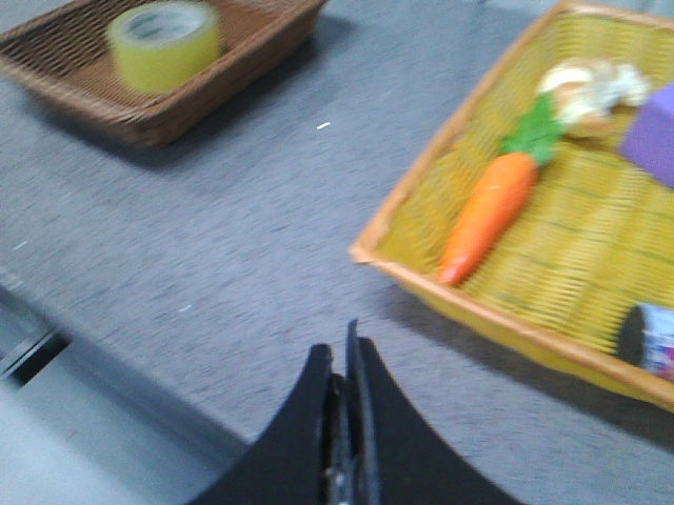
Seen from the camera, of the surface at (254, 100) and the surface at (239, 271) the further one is the surface at (254, 100).
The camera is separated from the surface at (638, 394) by 0.269 m.
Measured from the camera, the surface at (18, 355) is 0.595 m away.
